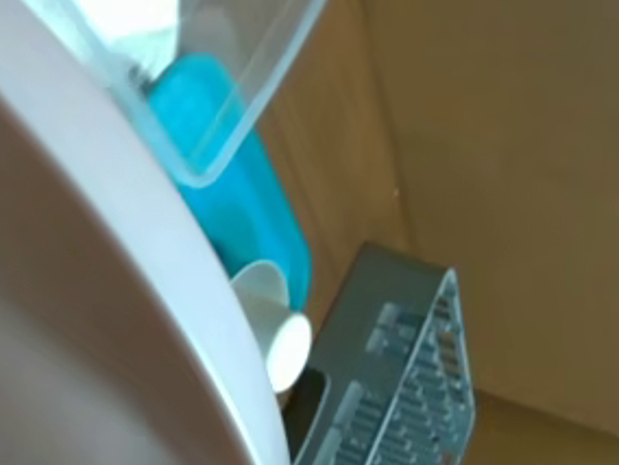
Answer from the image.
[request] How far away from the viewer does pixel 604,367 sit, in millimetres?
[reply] Roughly 1006 mm from the viewpoint.
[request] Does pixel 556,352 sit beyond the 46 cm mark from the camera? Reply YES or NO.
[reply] YES
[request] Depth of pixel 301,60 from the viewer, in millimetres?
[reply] Depth: 588 mm.
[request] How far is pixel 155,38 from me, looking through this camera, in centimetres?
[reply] Depth: 36.5 cm.
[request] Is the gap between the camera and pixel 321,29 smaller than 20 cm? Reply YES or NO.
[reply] NO
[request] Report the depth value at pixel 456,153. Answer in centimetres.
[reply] About 76.9 cm from the camera.
